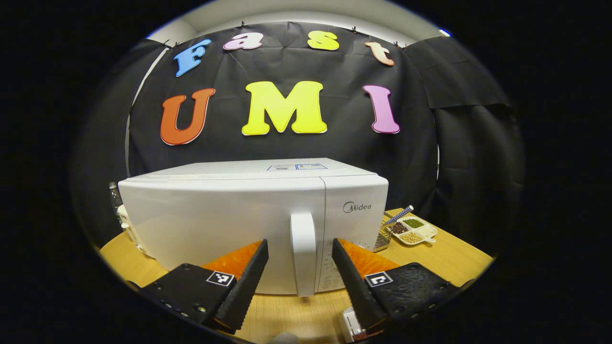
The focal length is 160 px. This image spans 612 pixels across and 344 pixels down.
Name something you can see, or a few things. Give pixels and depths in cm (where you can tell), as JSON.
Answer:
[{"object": "small wire basket", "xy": [381, 239]}, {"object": "wooden table", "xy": [444, 258]}, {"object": "white microwave", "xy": [220, 224], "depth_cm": 12.7}, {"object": "white toaster", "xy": [125, 217]}, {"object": "white food tray", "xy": [349, 325]}]

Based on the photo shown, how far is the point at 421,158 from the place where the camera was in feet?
2.167

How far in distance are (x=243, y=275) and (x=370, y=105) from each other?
2.620 feet

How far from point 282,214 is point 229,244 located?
7.1 cm

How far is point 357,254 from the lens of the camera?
3.76 inches

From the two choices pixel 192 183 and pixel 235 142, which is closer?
pixel 192 183

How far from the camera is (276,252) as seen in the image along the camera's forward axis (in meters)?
0.134

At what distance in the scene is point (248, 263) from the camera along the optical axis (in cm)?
8.5

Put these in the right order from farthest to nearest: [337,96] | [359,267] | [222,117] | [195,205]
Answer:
[337,96], [222,117], [195,205], [359,267]

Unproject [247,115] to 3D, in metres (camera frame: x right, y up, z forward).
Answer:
(-0.231, 0.270, 0.548)

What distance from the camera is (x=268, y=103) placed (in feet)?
1.839

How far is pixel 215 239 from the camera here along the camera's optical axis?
0.129 meters

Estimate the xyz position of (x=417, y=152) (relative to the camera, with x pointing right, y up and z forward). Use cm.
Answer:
(61.4, 13.3, 65.8)

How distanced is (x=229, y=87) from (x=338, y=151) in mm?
593

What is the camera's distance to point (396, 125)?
638 mm

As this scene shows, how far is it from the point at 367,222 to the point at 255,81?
712mm

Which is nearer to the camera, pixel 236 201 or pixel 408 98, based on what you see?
pixel 236 201

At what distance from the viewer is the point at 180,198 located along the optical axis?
0.393 feet
